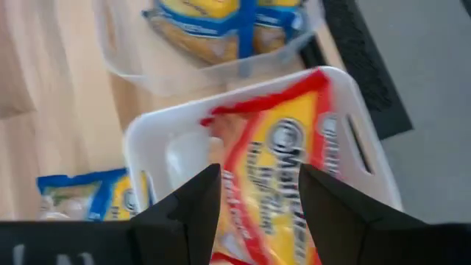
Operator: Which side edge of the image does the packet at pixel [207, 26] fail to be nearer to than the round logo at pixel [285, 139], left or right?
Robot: right
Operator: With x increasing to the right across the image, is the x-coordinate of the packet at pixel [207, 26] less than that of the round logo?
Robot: yes
